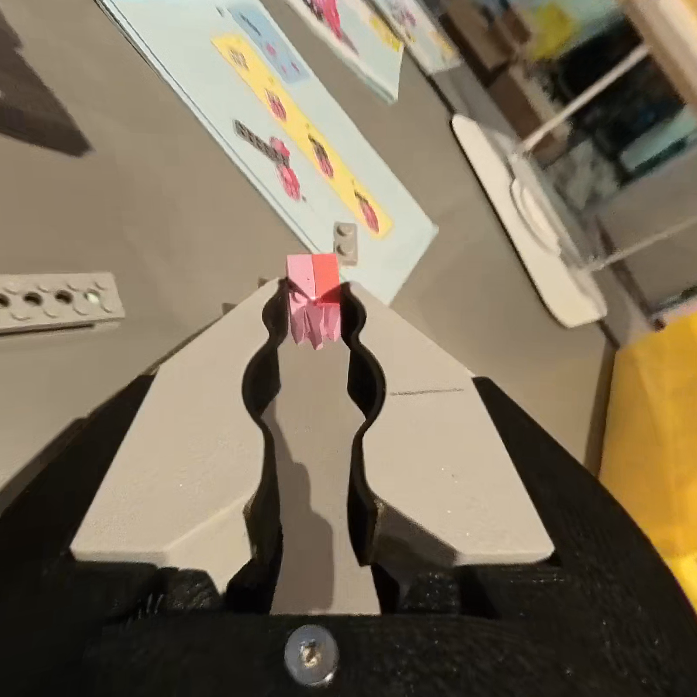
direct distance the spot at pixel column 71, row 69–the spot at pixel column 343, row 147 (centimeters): 15.7
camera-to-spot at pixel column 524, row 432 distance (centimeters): 8.6
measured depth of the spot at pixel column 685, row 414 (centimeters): 33.0
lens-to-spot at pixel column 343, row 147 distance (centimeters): 28.8
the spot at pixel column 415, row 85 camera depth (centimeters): 42.4
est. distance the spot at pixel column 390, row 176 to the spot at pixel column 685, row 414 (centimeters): 25.0
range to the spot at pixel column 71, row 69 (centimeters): 17.2
